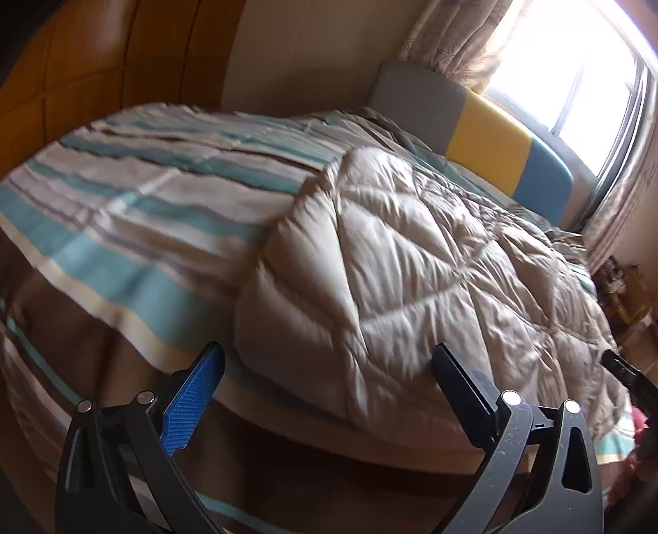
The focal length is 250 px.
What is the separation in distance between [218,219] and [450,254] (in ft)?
0.628

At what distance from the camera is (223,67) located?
3.506ft

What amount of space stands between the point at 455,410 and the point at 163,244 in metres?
0.218

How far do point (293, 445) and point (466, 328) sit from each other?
109 millimetres

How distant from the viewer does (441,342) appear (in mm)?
113

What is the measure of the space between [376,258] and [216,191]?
194 mm

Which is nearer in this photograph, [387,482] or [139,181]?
[387,482]

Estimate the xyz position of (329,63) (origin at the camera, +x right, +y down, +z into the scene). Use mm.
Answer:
(-4, -1120, 1004)

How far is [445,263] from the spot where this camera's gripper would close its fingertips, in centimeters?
8.7

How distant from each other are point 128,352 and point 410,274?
0.556 ft

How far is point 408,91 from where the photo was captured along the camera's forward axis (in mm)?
802

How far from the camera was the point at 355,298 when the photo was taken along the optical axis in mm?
114

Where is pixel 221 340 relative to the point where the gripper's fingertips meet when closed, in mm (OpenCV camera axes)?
(-64, 4, 5)

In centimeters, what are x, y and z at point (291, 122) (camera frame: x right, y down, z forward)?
(-9.8, -38.2, 55.6)

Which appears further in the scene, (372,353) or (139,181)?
(139,181)

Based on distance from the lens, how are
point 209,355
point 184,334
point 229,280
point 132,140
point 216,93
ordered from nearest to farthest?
point 209,355
point 184,334
point 229,280
point 132,140
point 216,93

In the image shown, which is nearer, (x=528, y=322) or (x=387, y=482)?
(x=387, y=482)

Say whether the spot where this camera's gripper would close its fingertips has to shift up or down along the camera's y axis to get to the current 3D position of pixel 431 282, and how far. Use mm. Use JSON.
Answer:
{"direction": "up", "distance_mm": 30}

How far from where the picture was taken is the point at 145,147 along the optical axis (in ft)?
0.906

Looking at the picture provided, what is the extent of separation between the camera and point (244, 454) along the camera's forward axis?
3.74 inches

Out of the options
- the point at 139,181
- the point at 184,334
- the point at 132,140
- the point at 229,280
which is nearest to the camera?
the point at 184,334

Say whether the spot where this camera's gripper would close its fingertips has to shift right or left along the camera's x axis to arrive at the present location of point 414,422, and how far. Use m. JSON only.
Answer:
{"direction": "right", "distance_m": 0.040}

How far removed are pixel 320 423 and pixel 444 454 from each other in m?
0.081

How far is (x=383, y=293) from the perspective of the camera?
0.121 m

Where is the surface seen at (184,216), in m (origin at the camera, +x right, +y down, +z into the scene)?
(-0.133, -0.052, 0.199)

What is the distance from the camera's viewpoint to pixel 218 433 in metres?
0.098

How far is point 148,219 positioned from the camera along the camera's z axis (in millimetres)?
184
